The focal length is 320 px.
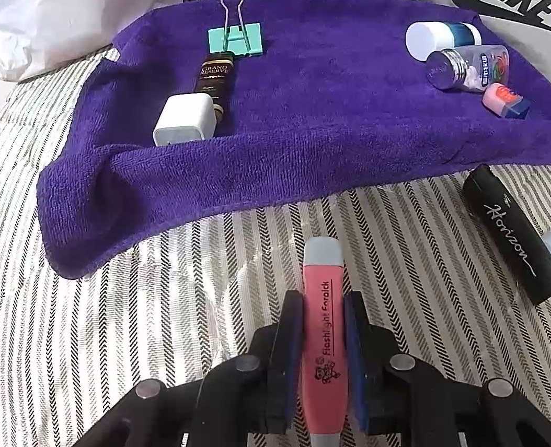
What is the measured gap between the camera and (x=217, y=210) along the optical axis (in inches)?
5.94

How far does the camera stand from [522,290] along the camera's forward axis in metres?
0.12

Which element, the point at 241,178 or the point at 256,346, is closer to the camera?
the point at 256,346

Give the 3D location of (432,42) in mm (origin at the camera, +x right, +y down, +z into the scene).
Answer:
(123, -149, 208)

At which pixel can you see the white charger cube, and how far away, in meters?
(183,120), 0.148 meters

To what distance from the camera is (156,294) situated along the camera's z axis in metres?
0.13

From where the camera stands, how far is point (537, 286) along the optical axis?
113 mm

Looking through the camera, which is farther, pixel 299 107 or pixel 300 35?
pixel 300 35

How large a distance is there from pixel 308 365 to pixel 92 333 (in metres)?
0.10

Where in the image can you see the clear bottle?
(468, 68)

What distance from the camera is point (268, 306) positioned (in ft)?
0.42

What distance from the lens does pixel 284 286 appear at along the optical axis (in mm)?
133

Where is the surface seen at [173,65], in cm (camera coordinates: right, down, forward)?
(-8.3, -12.1, 22.0)

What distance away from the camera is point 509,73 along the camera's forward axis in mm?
213

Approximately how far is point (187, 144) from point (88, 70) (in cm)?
22.3

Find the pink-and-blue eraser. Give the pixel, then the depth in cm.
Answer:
(506, 103), 17.8 cm

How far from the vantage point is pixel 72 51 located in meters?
0.24

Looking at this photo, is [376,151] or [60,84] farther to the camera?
[60,84]

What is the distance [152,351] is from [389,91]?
21.1 centimetres

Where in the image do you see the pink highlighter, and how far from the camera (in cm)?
(324,343), 10.6 cm

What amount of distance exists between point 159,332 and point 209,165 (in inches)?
2.86

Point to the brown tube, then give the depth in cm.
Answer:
(214,77), 19.5 cm

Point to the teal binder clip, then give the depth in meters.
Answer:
(234,36), 0.219 meters
